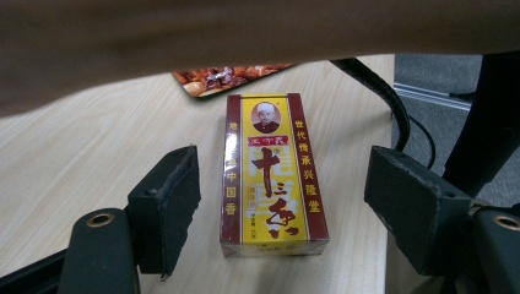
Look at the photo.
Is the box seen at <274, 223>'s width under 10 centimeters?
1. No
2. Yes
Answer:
2
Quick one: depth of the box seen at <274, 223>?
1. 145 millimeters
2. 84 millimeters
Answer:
1
